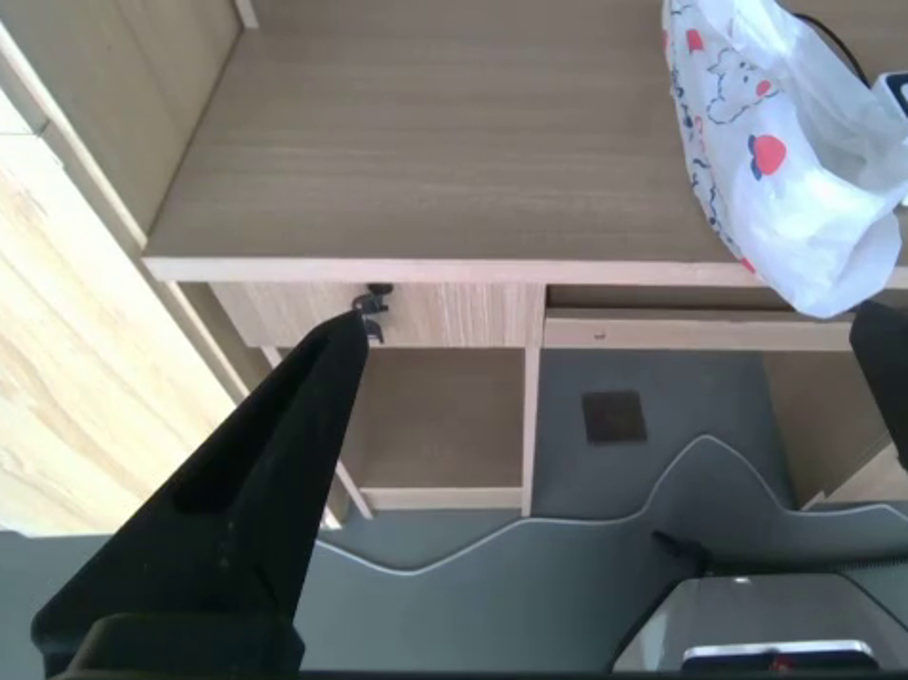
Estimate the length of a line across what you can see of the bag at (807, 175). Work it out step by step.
Actual span ~ 26.1 cm
Endpoints: (664, 39), (895, 258)
Span in pixels = sqrt((895 - 664)**2 + (258 - 39)**2) = 318 px
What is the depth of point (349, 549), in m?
1.032
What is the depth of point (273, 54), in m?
0.625
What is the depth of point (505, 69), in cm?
63.6
